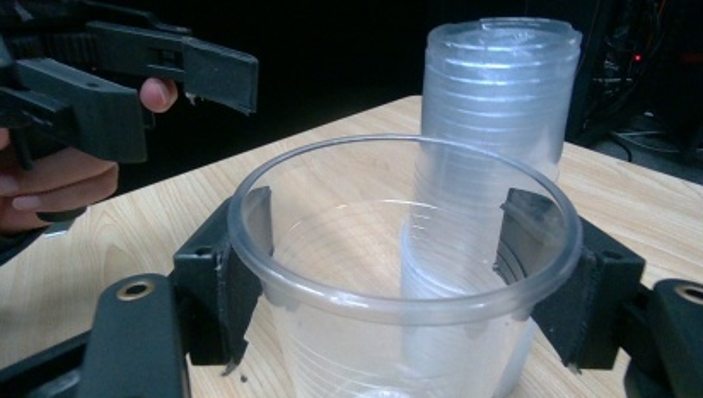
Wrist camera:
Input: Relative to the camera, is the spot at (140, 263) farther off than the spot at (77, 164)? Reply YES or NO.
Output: YES
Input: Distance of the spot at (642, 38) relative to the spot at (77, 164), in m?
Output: 1.968 m
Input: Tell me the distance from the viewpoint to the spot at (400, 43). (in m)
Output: 1.180 m
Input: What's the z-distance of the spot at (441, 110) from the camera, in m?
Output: 0.133 m
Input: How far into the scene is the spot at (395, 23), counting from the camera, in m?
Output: 1.133 m
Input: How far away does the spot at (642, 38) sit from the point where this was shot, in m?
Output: 1.500 m
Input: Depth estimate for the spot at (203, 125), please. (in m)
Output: 0.676 m
